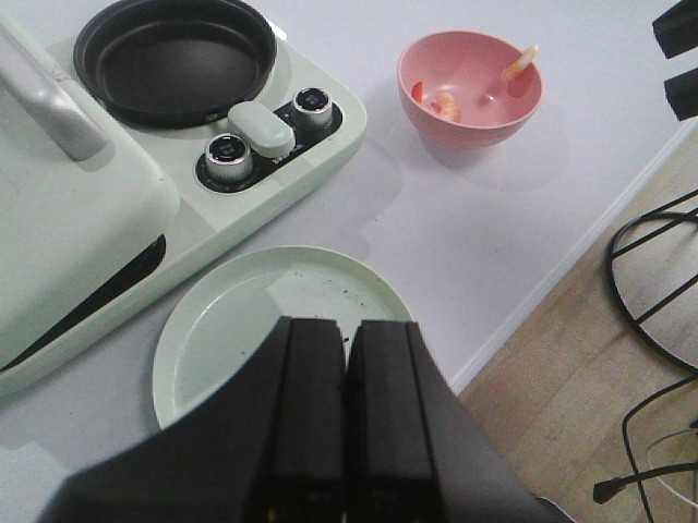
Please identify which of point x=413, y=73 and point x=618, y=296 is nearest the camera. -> Point x=413, y=73.
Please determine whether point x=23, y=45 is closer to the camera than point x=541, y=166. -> Yes.
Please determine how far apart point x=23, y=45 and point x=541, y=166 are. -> 16.9 inches.
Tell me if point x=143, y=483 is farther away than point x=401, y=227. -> No.
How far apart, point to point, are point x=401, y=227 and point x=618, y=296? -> 41.3 inches.
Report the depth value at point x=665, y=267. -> 54.8 inches.
